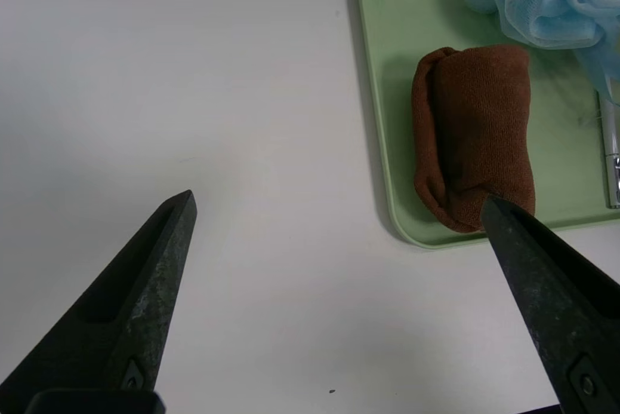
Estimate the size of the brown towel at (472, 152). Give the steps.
True size: about 12.2 cm
Opposite edges: (468, 49), (476, 230)
Apparent size = sqrt((476 - 468)^2 + (230 - 49)^2) = 181 px
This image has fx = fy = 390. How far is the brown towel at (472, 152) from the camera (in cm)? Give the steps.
Depth = focal length * true size / apparent size = 390 * 12.2 / 181 = 26.3 cm
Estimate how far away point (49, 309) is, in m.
0.265
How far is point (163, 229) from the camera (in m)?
0.102
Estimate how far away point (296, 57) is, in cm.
30.4
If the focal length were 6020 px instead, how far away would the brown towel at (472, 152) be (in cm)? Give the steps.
Depth = focal length * true size / apparent size = 6020 * 12.2 / 181 = 405.8 cm
